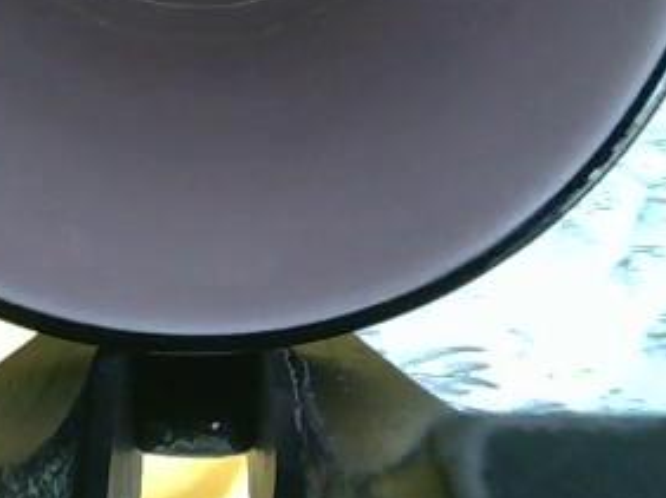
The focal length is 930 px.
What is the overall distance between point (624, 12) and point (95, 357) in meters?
0.061

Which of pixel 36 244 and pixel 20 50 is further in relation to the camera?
pixel 20 50

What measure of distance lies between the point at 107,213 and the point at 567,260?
16.2 cm

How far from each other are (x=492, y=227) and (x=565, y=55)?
0.062 ft

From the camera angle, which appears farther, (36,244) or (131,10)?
(131,10)

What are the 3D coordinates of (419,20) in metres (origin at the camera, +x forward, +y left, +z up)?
(0.113, -0.010, 0.028)

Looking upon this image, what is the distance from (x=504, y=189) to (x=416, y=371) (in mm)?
159

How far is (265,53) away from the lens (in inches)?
5.01

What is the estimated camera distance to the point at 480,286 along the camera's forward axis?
0.233m

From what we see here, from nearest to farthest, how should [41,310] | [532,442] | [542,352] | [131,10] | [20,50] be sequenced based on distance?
[532,442], [41,310], [20,50], [131,10], [542,352]

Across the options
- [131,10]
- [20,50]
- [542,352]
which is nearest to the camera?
[20,50]

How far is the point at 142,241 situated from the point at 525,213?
36 millimetres

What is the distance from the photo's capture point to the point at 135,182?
0.099m

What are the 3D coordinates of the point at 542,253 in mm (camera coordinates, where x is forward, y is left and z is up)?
(231, -49, -1)

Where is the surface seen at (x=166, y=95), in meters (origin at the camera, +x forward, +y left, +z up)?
(0.117, 0.021, 0.020)

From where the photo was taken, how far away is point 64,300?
0.275 ft

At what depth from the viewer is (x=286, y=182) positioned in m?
0.100

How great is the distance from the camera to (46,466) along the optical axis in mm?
61

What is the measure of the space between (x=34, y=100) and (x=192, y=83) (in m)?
0.024

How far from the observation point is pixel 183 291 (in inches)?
3.47

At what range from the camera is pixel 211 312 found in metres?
0.087

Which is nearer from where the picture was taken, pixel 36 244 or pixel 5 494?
pixel 5 494

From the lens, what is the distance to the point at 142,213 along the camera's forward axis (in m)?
0.095
